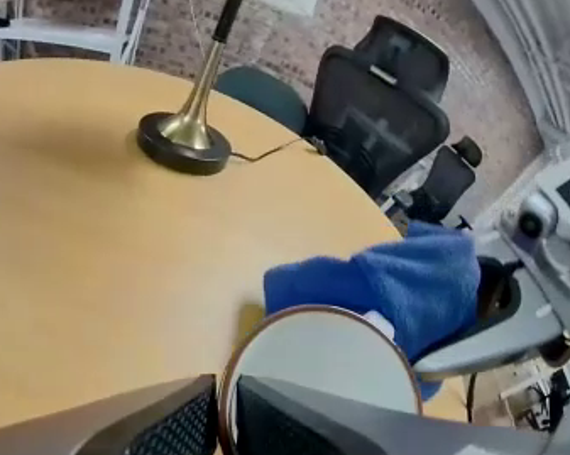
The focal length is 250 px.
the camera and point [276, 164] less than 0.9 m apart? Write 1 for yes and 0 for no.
1
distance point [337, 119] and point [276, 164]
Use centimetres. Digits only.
64
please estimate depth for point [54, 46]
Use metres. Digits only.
1.15
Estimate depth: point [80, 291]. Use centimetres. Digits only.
13
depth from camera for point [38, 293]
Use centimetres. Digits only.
11
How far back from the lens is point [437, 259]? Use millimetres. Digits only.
141
